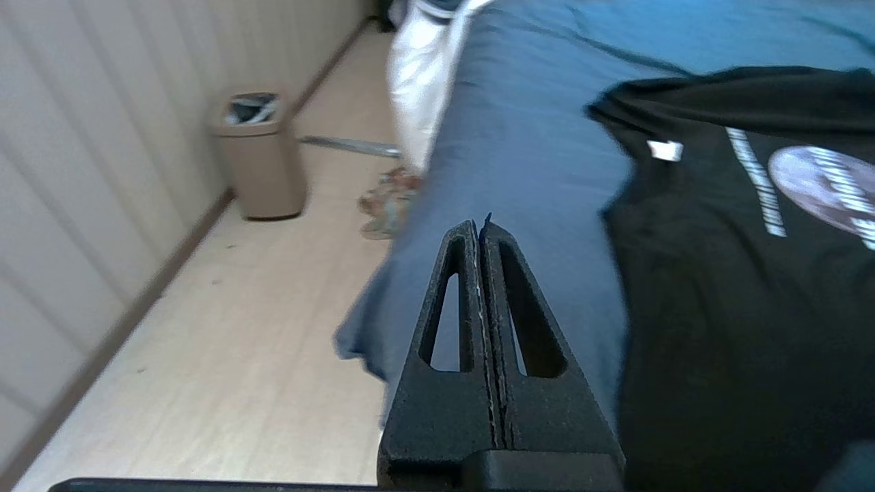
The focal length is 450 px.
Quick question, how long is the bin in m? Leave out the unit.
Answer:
0.372
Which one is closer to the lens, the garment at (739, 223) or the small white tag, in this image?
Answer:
garment
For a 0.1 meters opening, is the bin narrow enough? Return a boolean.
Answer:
false
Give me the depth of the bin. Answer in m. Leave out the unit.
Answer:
1.190
